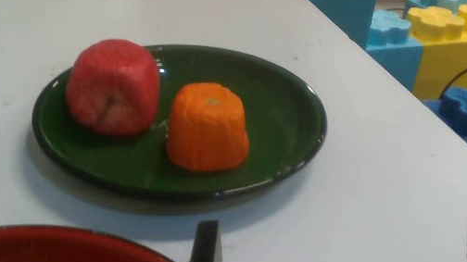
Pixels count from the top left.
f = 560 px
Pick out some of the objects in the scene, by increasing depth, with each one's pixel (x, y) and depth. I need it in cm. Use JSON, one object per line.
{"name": "red apple", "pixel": [113, 85], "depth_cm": 41.2}
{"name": "green plate", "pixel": [287, 124], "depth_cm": 46.6}
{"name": "light blue toy block", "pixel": [390, 43], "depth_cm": 126.7}

